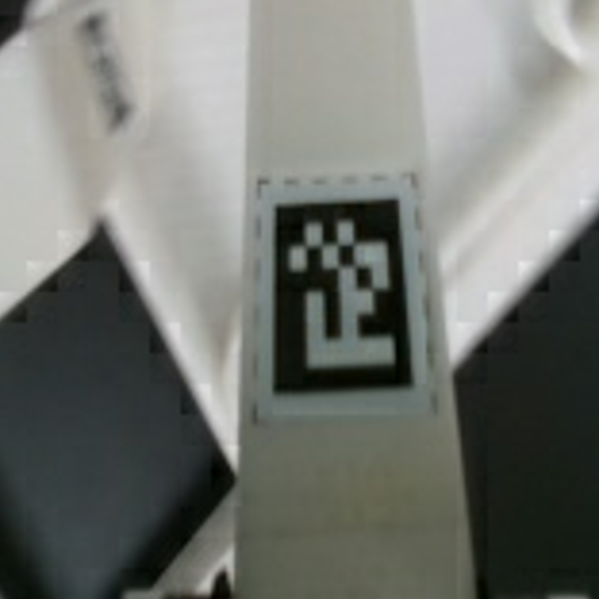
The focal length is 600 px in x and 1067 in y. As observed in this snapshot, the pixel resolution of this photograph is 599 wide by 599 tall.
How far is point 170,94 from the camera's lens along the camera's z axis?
270mm

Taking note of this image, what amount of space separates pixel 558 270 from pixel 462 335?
0.065 meters

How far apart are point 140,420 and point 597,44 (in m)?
0.231

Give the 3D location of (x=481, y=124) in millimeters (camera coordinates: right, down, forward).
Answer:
(84, -45, 278)

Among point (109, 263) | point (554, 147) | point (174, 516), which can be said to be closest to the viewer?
point (554, 147)

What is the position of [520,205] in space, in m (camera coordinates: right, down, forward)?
(0.094, -0.023, 0.259)

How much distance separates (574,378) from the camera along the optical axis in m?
0.315

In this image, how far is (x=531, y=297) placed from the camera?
0.303 metres

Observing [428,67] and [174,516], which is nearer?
[428,67]

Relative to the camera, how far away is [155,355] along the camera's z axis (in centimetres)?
29.8

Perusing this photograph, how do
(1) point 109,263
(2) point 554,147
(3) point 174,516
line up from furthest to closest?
1. (3) point 174,516
2. (1) point 109,263
3. (2) point 554,147

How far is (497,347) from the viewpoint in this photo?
308 mm

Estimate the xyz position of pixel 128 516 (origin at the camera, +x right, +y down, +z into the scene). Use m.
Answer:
(-0.089, 0.064, 0.317)

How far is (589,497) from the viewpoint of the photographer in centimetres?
33.2

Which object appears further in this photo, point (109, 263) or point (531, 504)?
point (531, 504)

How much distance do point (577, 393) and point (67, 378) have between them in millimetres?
260

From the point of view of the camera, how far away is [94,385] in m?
0.300

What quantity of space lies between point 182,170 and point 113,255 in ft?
0.134

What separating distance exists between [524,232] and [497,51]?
48 millimetres

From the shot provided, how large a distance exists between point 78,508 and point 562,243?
0.255 m

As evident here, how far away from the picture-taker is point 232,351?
0.911 feet

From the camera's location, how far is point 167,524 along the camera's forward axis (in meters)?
0.319

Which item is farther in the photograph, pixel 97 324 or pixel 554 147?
pixel 97 324
